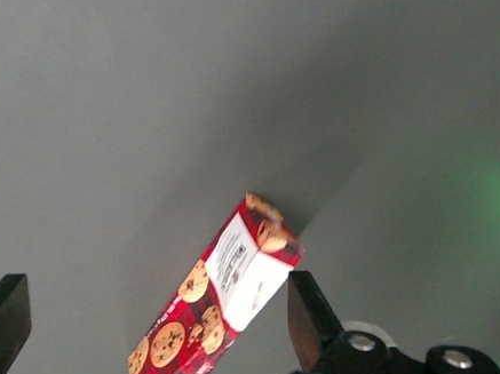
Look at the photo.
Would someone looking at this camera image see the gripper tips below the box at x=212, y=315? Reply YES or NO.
NO
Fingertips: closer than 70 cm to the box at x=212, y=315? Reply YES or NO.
YES
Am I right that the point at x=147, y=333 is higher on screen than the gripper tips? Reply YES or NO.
NO
